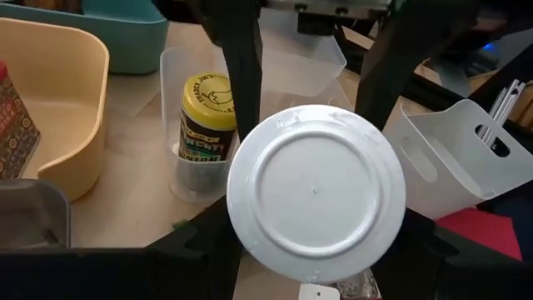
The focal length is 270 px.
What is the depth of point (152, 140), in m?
0.285
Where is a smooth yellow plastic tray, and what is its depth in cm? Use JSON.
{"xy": [54, 55], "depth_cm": 24.1}
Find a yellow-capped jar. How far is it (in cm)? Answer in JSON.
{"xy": [208, 111], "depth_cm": 18.1}
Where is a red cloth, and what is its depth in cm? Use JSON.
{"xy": [485, 227], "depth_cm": 34.8}
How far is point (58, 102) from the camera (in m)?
0.271
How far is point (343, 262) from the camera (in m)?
0.065
